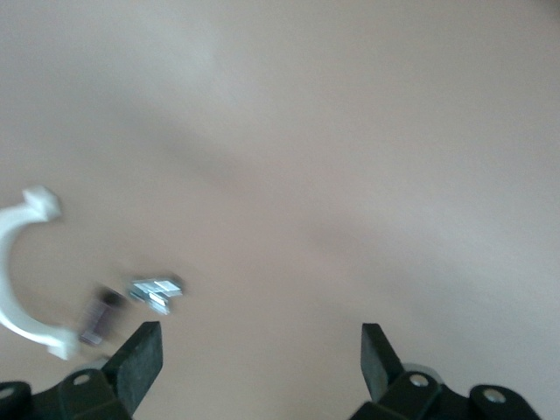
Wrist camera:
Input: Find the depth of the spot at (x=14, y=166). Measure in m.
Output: 0.39 m
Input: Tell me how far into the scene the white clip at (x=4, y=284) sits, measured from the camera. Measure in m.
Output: 0.42 m
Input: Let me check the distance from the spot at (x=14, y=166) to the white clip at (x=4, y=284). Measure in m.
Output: 0.15 m
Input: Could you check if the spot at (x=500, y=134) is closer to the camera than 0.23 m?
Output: no
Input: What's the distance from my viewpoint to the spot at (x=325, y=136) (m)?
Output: 0.37 m
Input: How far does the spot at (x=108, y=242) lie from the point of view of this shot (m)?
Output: 0.40 m
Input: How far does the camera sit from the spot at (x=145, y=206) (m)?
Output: 0.39 m
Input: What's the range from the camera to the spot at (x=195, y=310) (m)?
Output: 0.41 m
